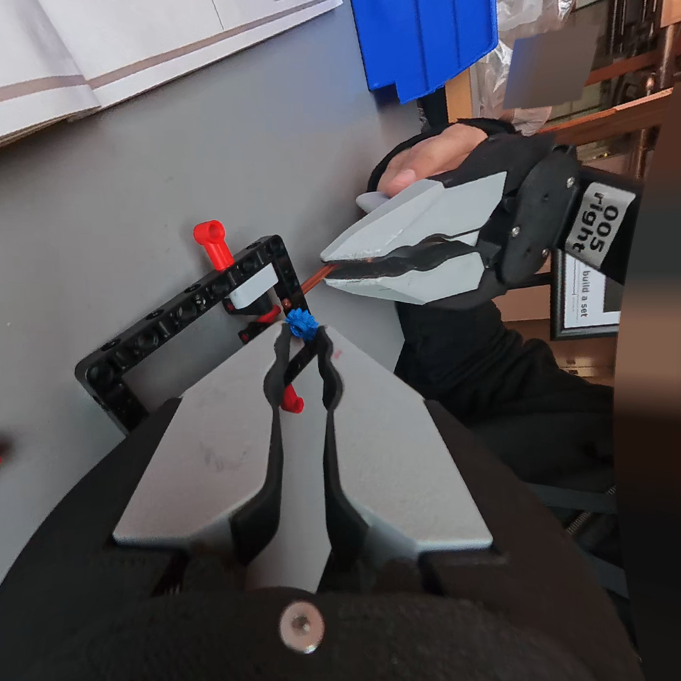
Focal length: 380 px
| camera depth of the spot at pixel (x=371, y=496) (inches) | 2.8 |
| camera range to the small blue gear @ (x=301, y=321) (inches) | 5.7 |
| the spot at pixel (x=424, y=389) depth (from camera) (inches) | 17.4 |
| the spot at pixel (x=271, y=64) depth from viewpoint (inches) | 8.2 |
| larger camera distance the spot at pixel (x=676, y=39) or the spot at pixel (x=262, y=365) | spot at pixel (x=676, y=39) |
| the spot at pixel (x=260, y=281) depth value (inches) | 5.6 |
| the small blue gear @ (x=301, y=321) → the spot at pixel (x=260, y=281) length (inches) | 0.9 |
